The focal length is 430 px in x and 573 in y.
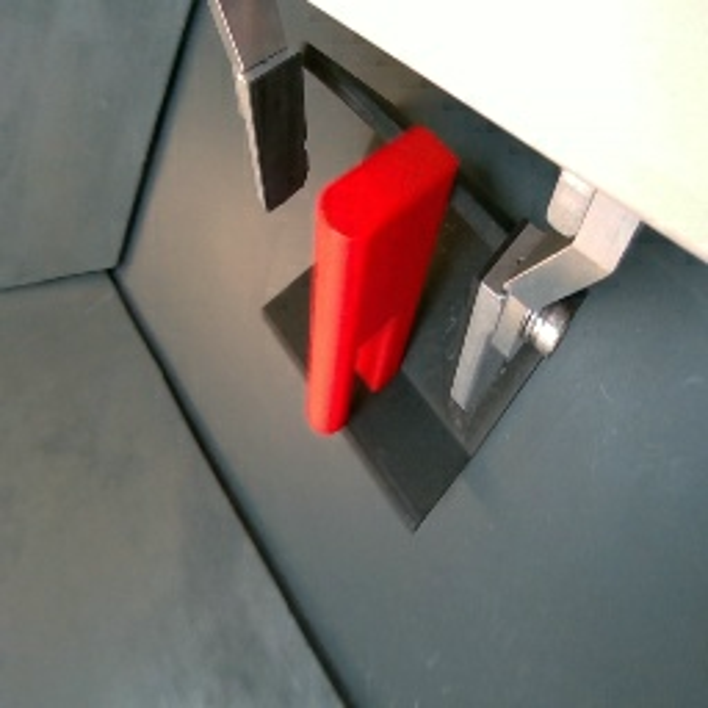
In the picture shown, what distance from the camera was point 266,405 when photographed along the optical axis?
294 millimetres

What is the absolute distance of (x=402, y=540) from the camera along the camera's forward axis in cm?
24.4

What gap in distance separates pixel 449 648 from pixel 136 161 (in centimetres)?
33.7

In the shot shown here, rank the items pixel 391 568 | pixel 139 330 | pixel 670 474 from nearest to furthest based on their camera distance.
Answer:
1. pixel 670 474
2. pixel 391 568
3. pixel 139 330

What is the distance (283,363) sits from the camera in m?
0.282

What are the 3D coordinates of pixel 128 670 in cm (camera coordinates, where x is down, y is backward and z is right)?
(15.3, -27.5, -14.0)

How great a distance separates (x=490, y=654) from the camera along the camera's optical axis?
0.723 feet

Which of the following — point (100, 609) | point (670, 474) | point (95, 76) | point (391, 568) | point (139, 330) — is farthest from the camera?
point (139, 330)

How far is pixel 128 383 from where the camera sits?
0.345 meters

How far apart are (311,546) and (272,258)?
143mm

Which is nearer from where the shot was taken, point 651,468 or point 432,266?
point 651,468

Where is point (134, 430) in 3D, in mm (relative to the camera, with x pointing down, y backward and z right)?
(44, -331, -163)

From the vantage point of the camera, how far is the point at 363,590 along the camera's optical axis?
0.860ft

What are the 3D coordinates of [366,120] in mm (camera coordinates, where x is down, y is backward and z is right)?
(-69, -170, 8)

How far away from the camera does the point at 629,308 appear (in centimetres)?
17.6

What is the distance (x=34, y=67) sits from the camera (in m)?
0.307

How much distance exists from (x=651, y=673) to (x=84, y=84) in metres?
0.427

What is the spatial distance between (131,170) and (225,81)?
0.105 metres

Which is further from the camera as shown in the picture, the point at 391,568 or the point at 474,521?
the point at 391,568

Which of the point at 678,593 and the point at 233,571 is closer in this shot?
the point at 678,593

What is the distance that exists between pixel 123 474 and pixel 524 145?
0.309 m

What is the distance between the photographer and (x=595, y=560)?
0.190 metres

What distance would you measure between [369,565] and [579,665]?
11.3 cm
